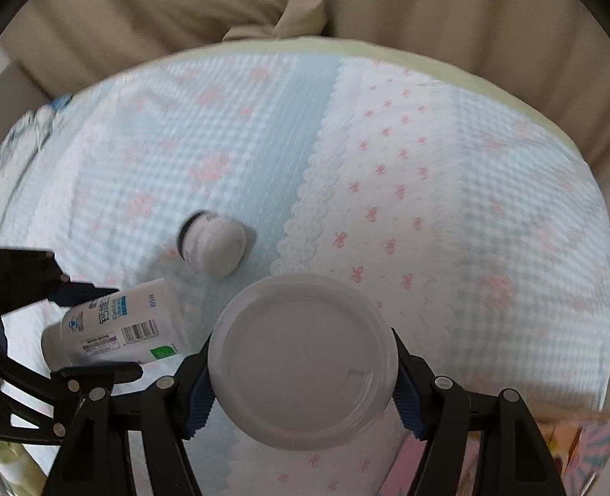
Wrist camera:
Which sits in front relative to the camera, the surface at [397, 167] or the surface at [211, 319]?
The surface at [211, 319] is nearer.
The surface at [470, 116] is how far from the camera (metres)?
I'd estimate 0.274 m.
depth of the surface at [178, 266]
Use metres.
0.240 m, roughly.
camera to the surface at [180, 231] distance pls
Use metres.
Maybe 0.206 m.
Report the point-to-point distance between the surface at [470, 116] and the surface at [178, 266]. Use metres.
It comes to 0.434 m.
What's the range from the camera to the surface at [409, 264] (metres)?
0.220 m, roughly.
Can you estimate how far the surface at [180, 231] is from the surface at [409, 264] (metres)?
Somewhere around 0.211 m.
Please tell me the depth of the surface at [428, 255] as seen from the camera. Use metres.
0.221 m from the camera.
